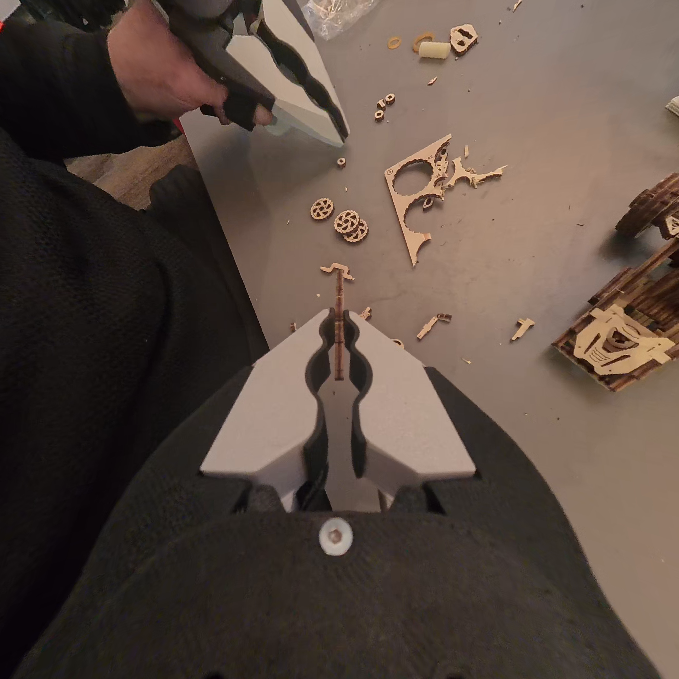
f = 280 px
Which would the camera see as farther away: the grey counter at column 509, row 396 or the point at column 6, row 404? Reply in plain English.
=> I'd go with the grey counter at column 509, row 396.
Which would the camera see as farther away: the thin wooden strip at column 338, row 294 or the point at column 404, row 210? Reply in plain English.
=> I'd go with the point at column 404, row 210.
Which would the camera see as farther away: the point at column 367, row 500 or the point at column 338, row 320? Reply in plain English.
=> I'd go with the point at column 367, row 500.
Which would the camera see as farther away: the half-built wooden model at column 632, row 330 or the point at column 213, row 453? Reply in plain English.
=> I'd go with the half-built wooden model at column 632, row 330.
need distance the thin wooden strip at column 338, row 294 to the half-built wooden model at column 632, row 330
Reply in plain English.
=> That's roughly 6 inches.
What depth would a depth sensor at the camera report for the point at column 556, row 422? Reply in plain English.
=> Roughly 6 inches from the viewpoint.
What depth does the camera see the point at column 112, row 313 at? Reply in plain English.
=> Around 6 inches.
